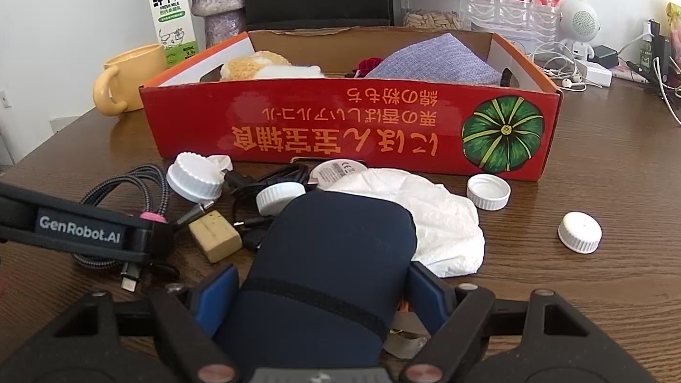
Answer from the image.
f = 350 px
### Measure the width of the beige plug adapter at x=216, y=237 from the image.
22 millimetres

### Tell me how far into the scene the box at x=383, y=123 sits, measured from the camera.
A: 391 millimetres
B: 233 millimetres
B

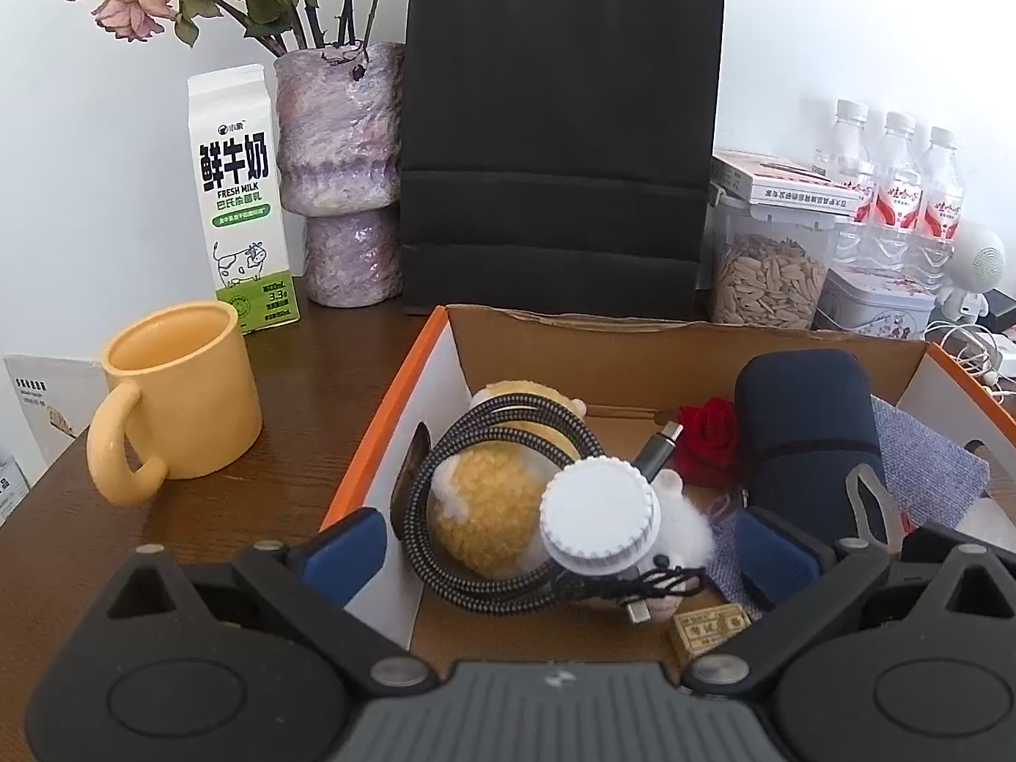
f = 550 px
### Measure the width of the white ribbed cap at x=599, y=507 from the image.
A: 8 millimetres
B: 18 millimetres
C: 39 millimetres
C

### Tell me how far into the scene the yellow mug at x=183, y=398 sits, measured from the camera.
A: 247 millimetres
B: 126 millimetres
A

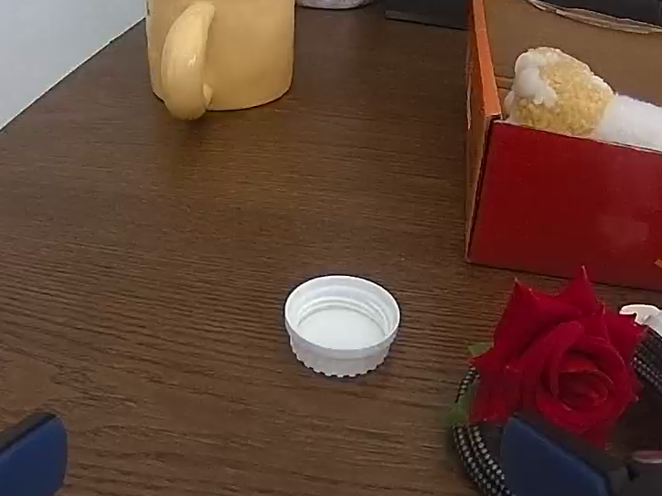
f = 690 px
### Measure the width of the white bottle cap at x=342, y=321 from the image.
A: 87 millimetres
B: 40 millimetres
B

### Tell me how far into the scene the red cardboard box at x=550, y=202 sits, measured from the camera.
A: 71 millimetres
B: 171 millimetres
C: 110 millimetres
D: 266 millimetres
D

